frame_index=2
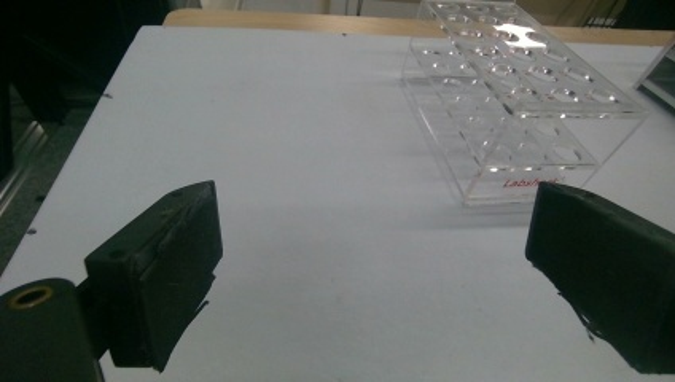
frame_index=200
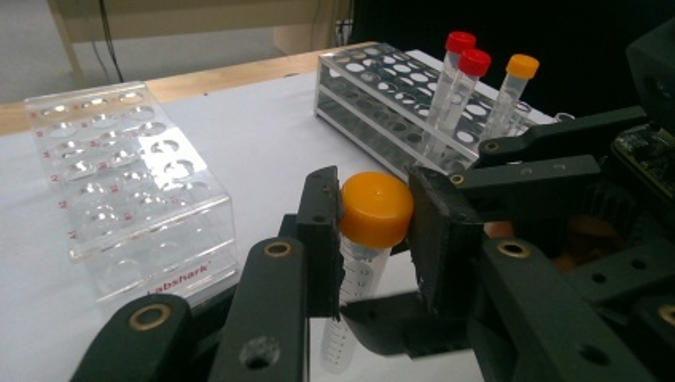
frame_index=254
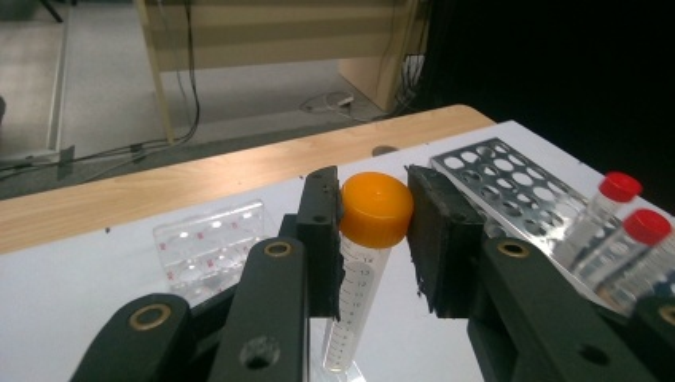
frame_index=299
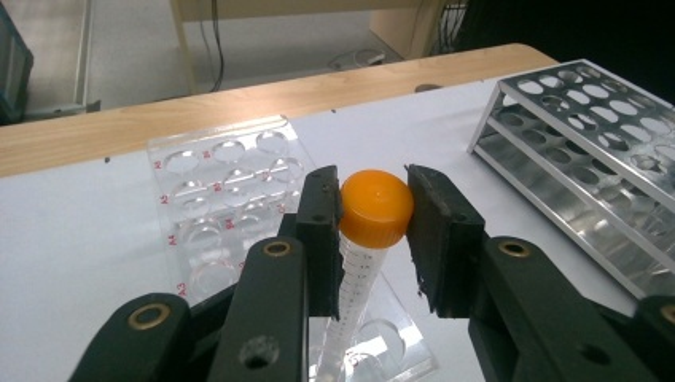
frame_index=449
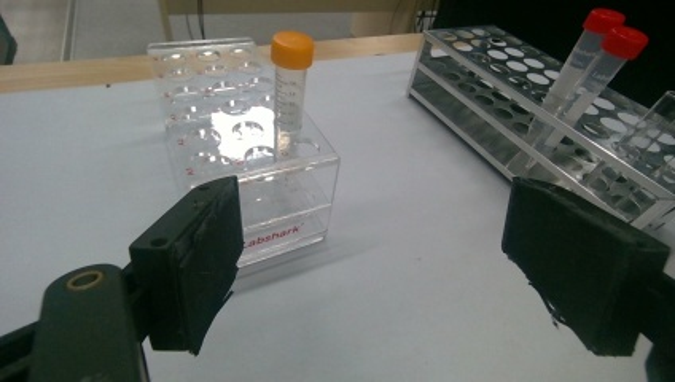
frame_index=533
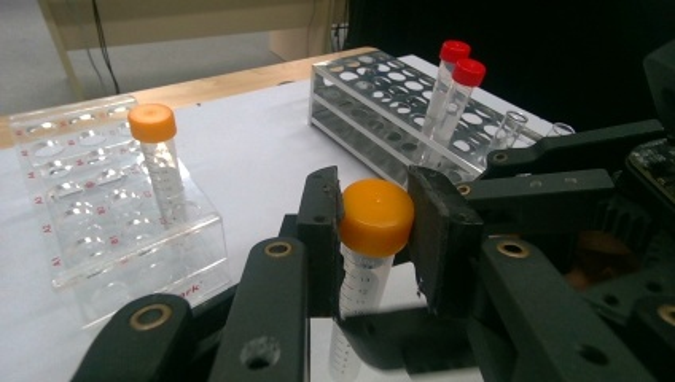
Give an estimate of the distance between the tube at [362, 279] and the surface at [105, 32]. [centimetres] 154.4 centimeters
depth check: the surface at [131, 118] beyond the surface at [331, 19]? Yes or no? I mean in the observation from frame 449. no
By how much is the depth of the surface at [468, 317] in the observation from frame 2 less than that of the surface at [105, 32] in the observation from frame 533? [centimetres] 107.6 centimeters
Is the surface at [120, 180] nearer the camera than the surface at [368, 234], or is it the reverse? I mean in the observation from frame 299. the surface at [368, 234]
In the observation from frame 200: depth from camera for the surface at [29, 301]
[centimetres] 20.9 centimeters
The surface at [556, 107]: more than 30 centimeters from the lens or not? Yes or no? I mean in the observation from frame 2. no
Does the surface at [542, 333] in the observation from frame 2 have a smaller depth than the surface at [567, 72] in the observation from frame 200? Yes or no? yes
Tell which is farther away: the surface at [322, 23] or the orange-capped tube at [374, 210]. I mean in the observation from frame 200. the surface at [322, 23]
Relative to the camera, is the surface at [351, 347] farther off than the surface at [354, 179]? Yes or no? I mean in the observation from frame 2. no
